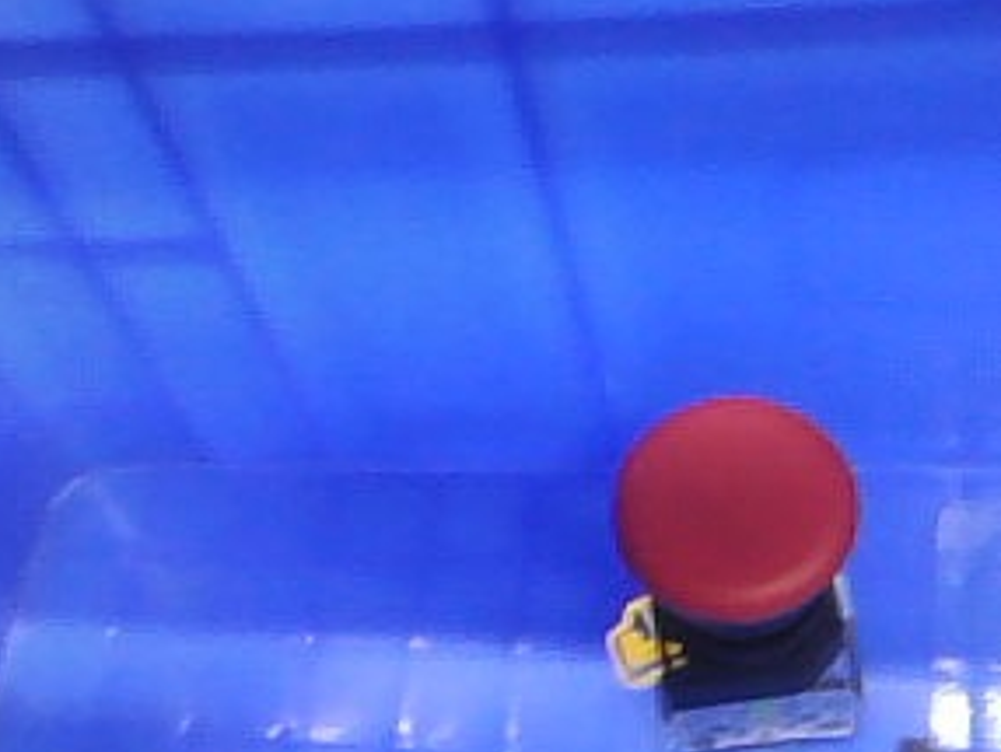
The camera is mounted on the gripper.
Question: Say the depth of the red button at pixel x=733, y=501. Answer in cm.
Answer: 26.1 cm

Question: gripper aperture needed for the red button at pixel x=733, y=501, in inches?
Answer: 1.4 in

